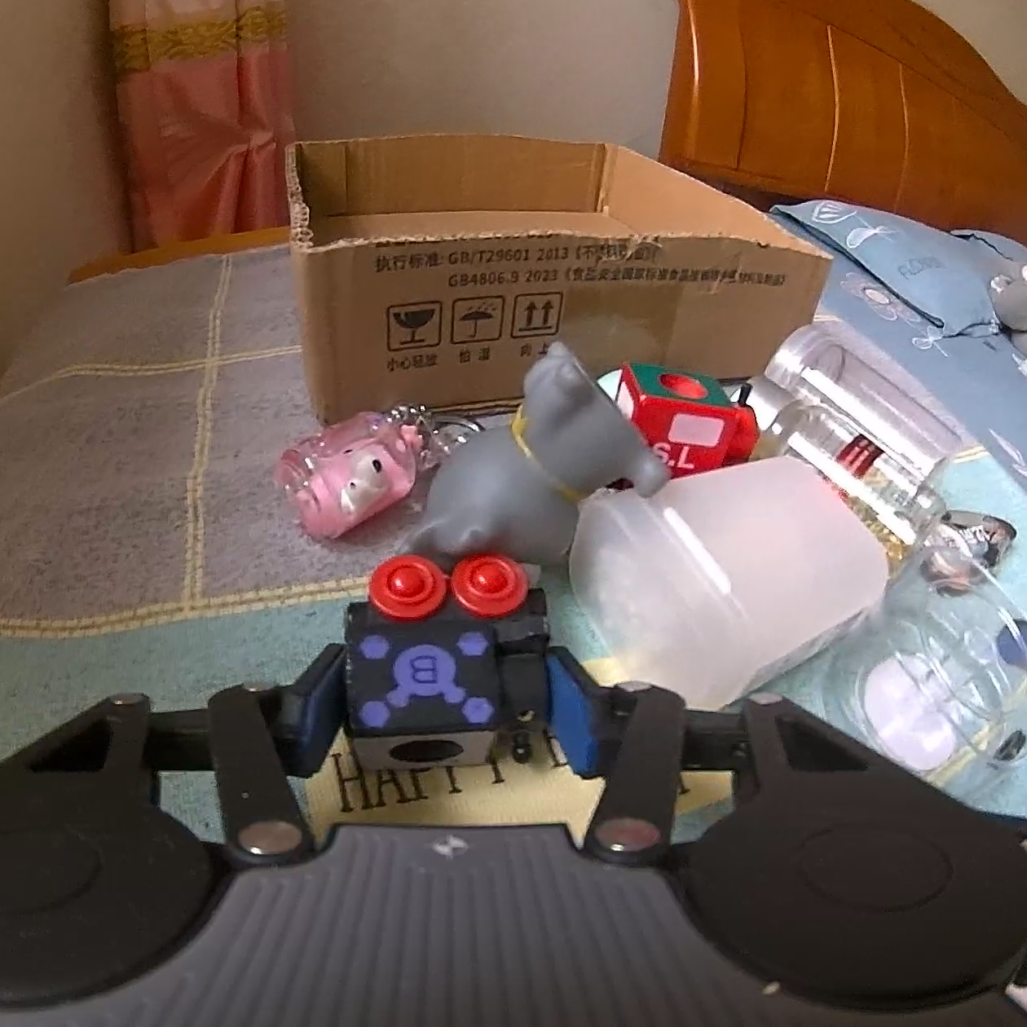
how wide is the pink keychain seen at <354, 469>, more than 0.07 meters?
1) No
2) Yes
1
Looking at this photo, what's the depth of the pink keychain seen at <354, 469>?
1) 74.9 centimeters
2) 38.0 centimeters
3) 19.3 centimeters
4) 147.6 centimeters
3
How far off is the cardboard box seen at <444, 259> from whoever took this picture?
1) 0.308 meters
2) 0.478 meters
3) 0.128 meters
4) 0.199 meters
4
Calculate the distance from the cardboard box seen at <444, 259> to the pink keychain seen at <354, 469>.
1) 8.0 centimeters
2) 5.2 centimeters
1
